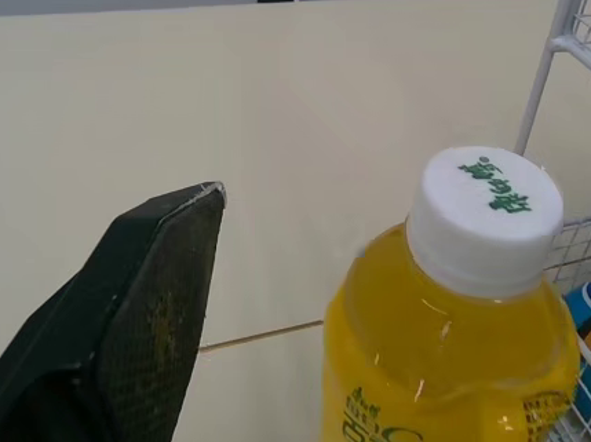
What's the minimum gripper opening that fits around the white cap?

2.6 cm.

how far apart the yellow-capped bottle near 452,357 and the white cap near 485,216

3.2 cm.

